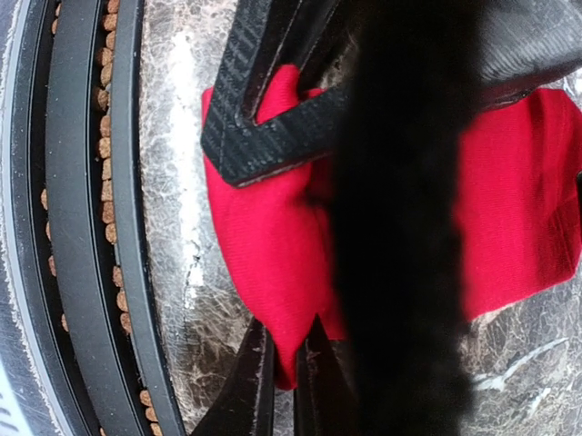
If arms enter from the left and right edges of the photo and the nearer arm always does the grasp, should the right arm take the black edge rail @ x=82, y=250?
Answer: no
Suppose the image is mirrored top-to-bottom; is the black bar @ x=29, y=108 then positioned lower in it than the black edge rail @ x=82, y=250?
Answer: yes
